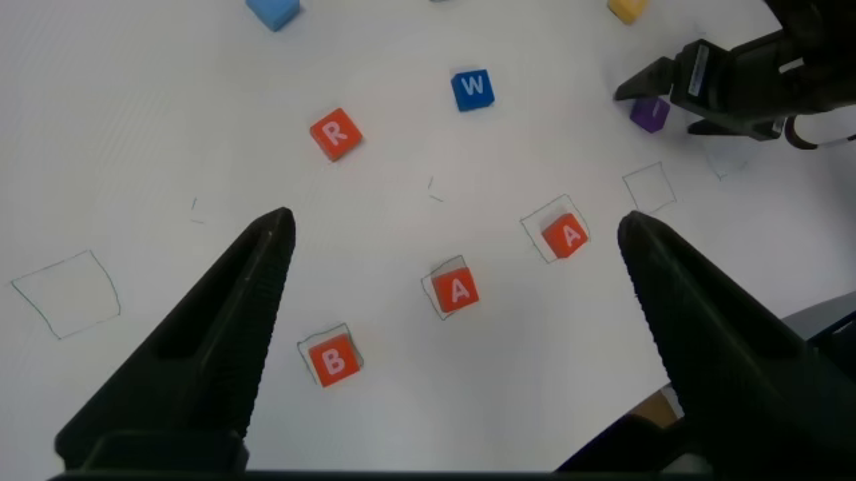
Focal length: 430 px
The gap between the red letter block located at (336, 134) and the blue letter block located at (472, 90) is 92 mm.
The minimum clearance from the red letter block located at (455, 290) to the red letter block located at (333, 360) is 76 mm.
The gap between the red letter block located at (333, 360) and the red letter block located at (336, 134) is 134 mm.
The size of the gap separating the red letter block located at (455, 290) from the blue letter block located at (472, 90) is 138 mm.
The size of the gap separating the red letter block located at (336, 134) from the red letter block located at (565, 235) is 180 mm.
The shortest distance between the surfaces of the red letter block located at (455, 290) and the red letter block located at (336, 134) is 121 mm.
